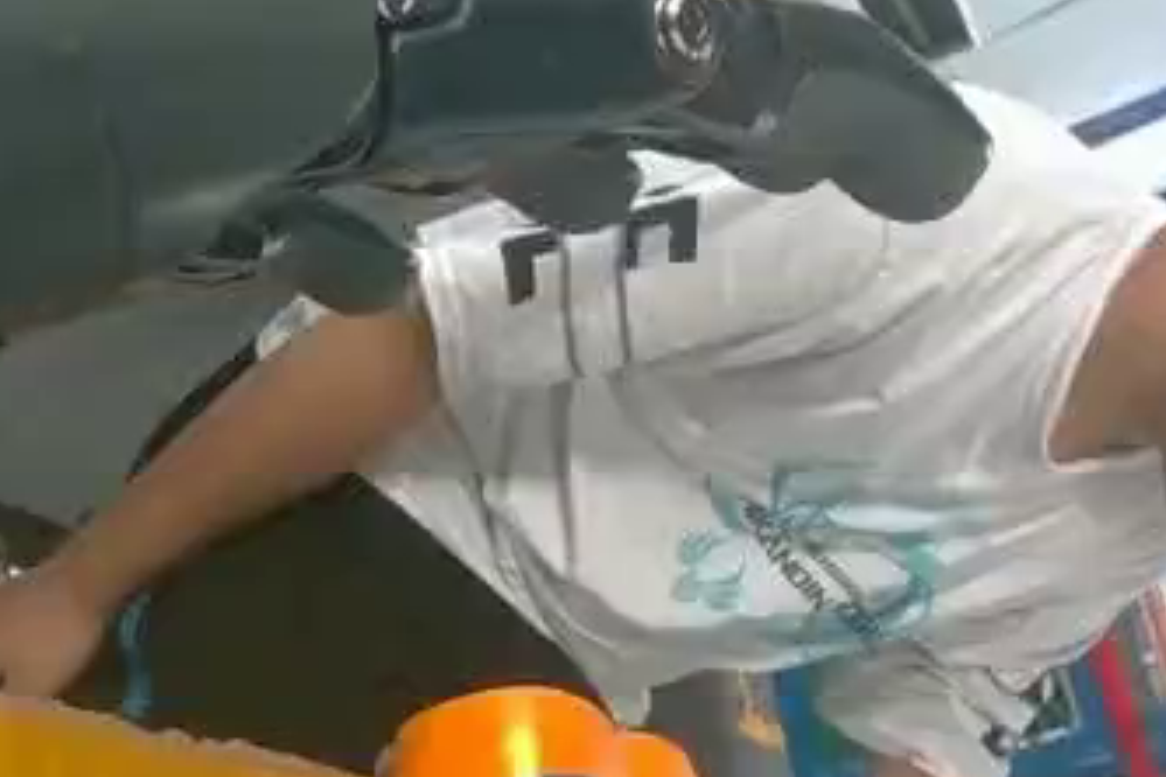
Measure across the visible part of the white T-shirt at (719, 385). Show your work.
Physical size ~ 35.8 cm
Opposite edges: (433, 320), (1160, 487)
Size in pixels = sqrt((1160 - 433)**2 + (487 - 320)**2) = 746 px
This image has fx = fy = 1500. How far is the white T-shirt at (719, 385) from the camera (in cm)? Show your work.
Depth = focal length * physical size / size in pixels = 1500 * 35.8 / 746 = 72.0 cm
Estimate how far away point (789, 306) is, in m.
0.677
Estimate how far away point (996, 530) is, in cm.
74.9
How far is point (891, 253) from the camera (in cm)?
67.3
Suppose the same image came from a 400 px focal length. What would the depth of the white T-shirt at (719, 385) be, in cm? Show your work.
Depth = focal length * physical size / size in pixels = 400 * 35.8 / 746 = 19.2 cm
